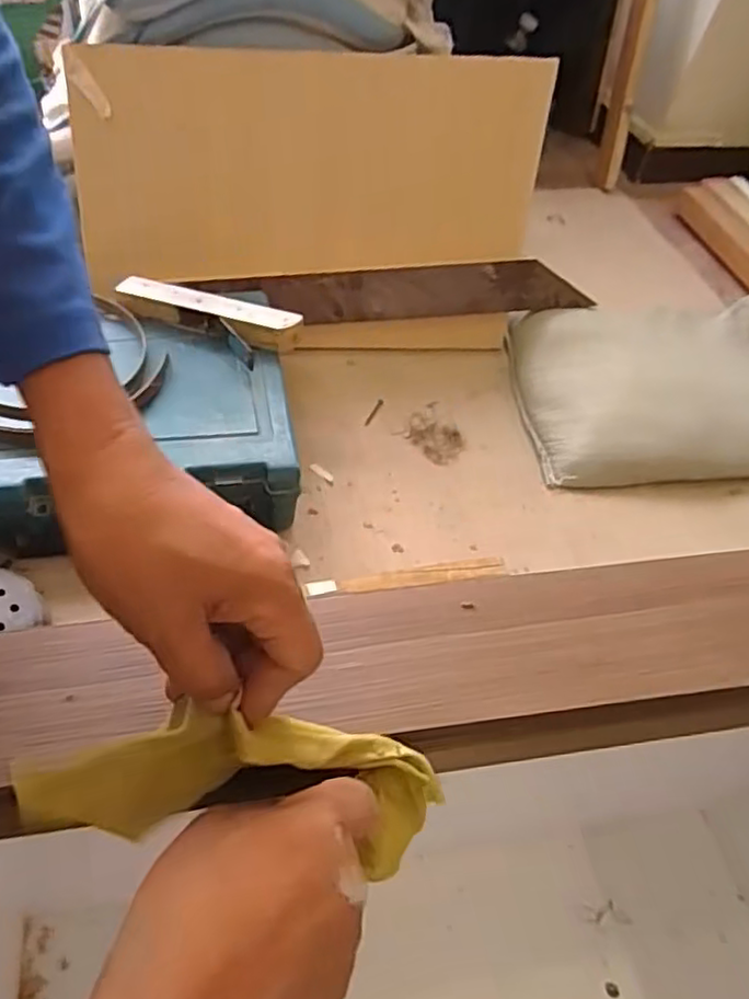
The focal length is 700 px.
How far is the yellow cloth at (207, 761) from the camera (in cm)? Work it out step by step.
Edges: (12, 768), (418, 833)
True size ~ 20.0 cm
Size in the image = sqrt((418 - 12)**2 + (833 - 768)**2) = 411 px
Distance from the camera = focal length * true size / size in the image = 700 * 20.0 / 411 = 34.1 cm
